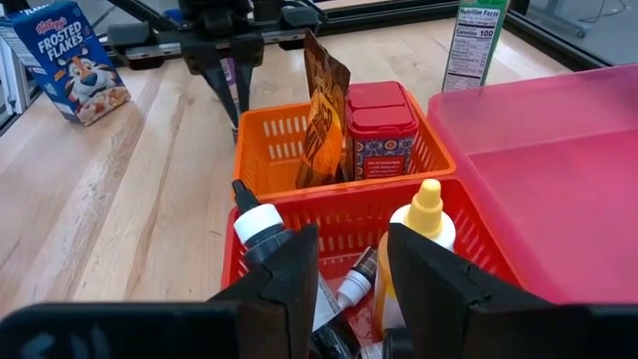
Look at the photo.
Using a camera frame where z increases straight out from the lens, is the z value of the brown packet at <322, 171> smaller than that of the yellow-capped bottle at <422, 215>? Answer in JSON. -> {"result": "no"}
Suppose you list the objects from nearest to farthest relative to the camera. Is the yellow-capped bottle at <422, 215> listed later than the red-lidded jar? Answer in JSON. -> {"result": "no"}
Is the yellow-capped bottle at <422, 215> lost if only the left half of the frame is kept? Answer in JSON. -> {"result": "yes"}
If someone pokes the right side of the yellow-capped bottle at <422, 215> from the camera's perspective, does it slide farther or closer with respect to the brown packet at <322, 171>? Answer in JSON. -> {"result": "closer"}
